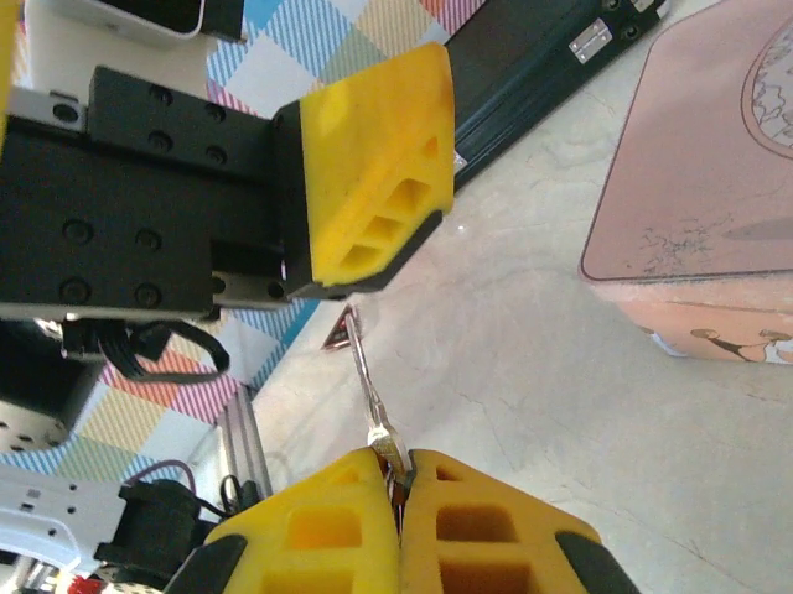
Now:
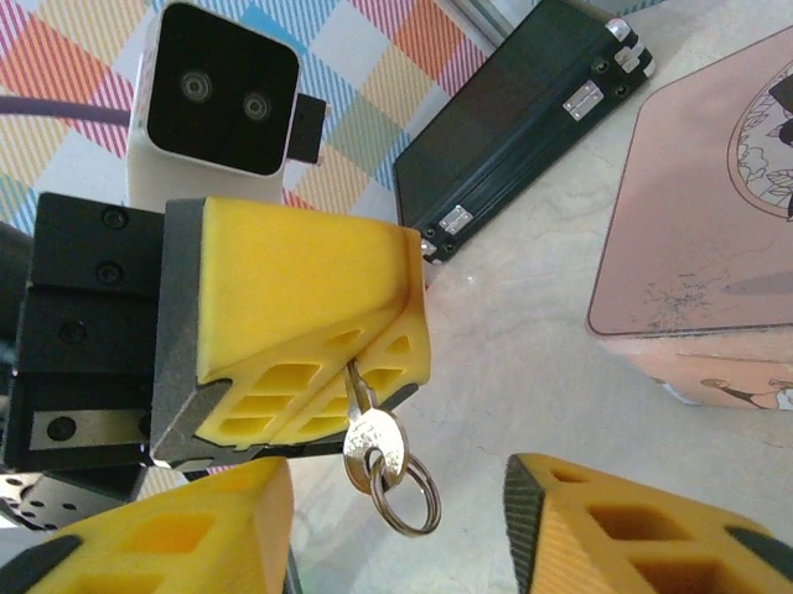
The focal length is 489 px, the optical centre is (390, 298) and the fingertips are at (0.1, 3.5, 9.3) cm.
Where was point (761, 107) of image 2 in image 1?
[783, 41]
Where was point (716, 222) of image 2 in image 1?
[723, 164]
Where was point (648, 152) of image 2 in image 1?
[656, 93]
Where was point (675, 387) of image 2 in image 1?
[664, 338]
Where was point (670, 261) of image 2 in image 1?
[671, 205]
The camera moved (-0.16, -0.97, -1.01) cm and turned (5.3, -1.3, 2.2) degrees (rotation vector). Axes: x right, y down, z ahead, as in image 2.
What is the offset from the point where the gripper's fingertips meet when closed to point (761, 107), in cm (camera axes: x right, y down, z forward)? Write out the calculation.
Match in image 1: (783, 41)
Lens distortion: small
With the camera's turn undone = (783, 41) rotated by (-5.3, 1.3, -2.2) degrees = (774, 78)
Parallax in y = 78 - 107 = -29 px
Pixels from centre = 78 - 298 = -220 px
Depth = (focal length × move down - pixels from centre × move ahead) / parallax = (489 × (-0.97) - (-220) × (-1.01)) / (-29) = (-474.33 - 222.2) / (-29) = -696.53 / (-29) = 24.0 cm
Right of the camera ≈ 18.4 cm
Down from the camera ≈ -9.5 cm
Offset = (right, down, depth) - fingertips = (18.4, -9.5, 24.0) - (0.1, 3.5, 9.3) = (18.3, -13.0, 14.7) cm
Between the fingers? no
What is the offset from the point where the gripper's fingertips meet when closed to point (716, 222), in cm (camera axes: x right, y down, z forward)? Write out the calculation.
Match in image 1: (723, 164)
Lens distortion: small
With the camera's turn undone = (723, 164) rotated by (-5.3, 1.3, -2.2) degrees = (727, 197)
Parallax in y = 197 - 222 = -25 px
Pixels from centre = 197 - 298 = -101 px
Depth = (focal length × move down - pixels from centre × move ahead) / parallax = (489 × (-0.97) - (-101) × (-1.01)) / (-25) = (-474.33 - 102.01) / (-25) = -576.34 / (-25) = 23.1 cm
Right of the camera ≈ 15.6 cm
Down from the camera ≈ -3.7 cm
Offset = (right, down, depth) - fingertips = (15.6, -3.7, 23.1) - (0.1, 3.5, 9.3) = (15.5, -7.2, 13.8) cm
Between the fingers? no
